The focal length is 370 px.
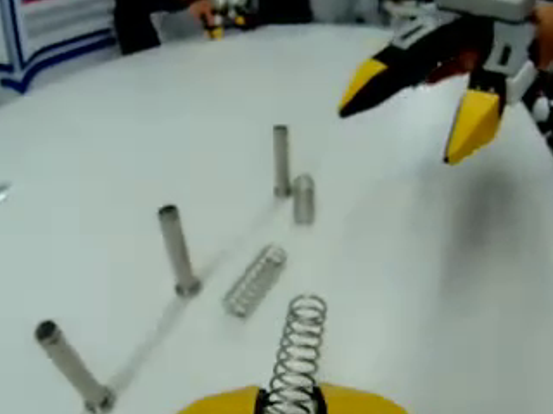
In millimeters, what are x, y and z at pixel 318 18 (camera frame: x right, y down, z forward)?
(277, -1252, 2193)

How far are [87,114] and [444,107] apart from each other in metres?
0.580

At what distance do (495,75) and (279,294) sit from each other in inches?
7.51

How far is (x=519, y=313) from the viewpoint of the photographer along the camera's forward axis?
180 mm

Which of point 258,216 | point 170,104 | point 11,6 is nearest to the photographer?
point 258,216

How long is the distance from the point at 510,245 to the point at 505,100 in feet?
0.351

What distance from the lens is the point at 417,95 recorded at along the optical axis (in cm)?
54.2

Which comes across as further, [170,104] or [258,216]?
[170,104]

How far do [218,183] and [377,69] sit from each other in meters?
0.168

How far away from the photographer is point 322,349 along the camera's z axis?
17.7 centimetres

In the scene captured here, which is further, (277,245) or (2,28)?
(2,28)

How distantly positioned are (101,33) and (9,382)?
257.3 centimetres

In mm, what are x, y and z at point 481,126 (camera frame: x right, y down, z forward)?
(113, -45, 177)

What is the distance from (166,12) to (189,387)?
1.487 meters

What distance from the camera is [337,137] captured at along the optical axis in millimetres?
402

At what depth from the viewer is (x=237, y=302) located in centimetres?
20.1

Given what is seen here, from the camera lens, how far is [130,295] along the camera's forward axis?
0.213 metres

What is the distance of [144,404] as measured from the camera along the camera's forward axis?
0.494ft

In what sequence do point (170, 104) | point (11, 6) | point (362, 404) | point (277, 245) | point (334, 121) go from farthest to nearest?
point (11, 6), point (170, 104), point (334, 121), point (277, 245), point (362, 404)

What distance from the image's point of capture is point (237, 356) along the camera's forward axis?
0.576ft

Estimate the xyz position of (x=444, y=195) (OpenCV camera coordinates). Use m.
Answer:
(0.144, -0.010, 0.291)

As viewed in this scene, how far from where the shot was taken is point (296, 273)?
0.739ft

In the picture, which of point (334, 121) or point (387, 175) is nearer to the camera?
point (387, 175)
